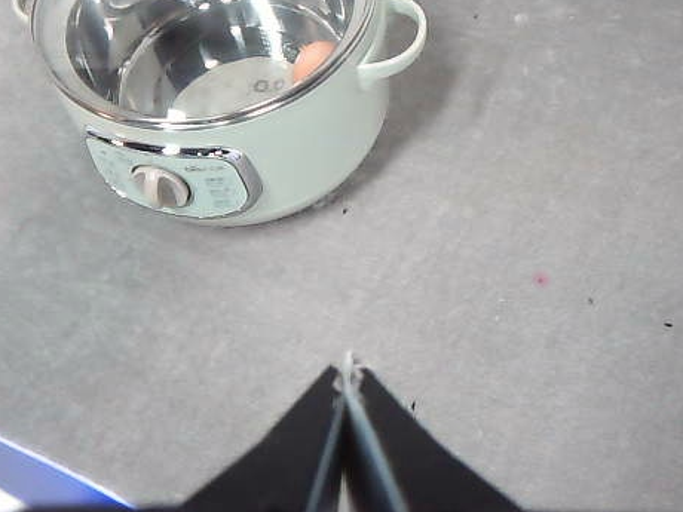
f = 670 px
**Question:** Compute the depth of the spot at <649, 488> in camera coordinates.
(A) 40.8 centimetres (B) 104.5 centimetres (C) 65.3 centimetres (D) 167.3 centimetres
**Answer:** (A) 40.8 centimetres

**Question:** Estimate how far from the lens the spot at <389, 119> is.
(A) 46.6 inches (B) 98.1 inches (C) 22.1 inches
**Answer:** (C) 22.1 inches

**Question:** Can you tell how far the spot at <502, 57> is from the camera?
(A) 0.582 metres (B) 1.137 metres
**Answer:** (A) 0.582 metres

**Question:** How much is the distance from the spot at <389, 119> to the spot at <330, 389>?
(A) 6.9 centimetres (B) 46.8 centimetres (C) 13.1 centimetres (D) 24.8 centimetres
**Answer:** (B) 46.8 centimetres

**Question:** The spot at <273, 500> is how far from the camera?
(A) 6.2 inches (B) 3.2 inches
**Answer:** (B) 3.2 inches

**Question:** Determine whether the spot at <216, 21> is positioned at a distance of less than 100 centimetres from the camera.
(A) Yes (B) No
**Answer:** (A) Yes

